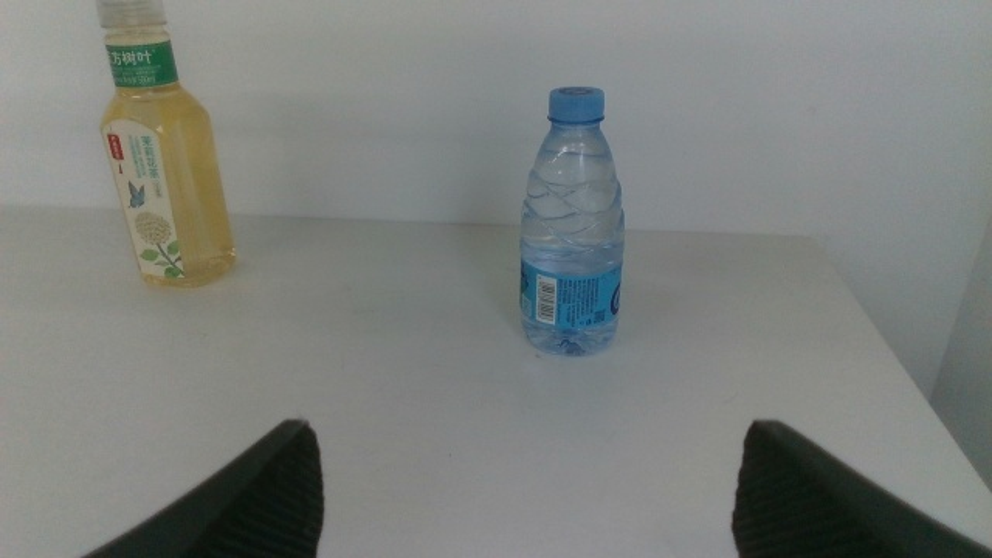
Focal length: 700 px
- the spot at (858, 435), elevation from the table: 0 mm.
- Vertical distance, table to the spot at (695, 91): 126 mm.
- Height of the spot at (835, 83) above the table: 133 mm.
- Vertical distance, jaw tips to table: 163 mm.
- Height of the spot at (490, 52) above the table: 156 mm.
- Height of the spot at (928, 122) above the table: 104 mm.
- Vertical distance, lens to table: 243 mm.
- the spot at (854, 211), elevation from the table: 25 mm.
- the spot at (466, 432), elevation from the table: 0 mm.
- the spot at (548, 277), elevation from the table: 57 mm.
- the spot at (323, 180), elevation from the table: 39 mm.
